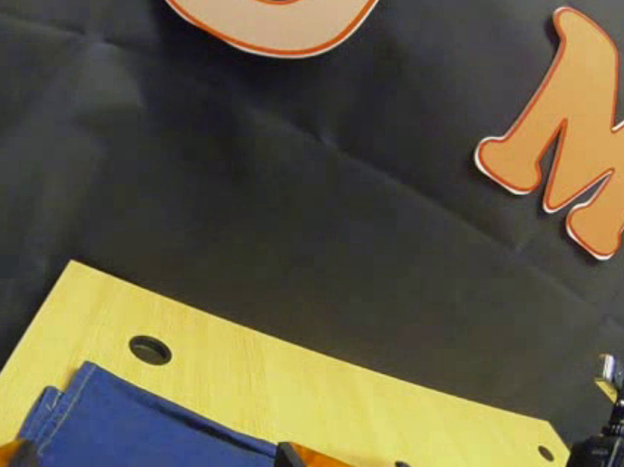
Operator: Is the jeans at (146, 464) less than 50 centimetres from the camera? Return a boolean.
Robot: true
Operator: Work out which of the spot at (306, 140) and the spot at (201, 288) is closer to the camera.
Robot: It's the spot at (306, 140).
Operator: Calculate the distance from the jeans at (146, 464) to the spot at (463, 164). Give it in centimetres.
Robot: That's roughly 54.5 centimetres.
Operator: What's the camera's distance to the spot at (446, 232), in centimetres?
Robot: The depth is 66.1 centimetres.
Operator: What's the depth to the spot at (463, 164), in centimetres?
Robot: 61.1 centimetres or so.
Operator: What's the z-distance of the spot at (312, 276) from the camera, in centimetres?
Robot: The camera is 66.6 centimetres from the spot at (312, 276).
Operator: What distance separates the spot at (114, 236) from the camera, in centimetres?
Robot: Roughly 58.4 centimetres from the viewpoint.
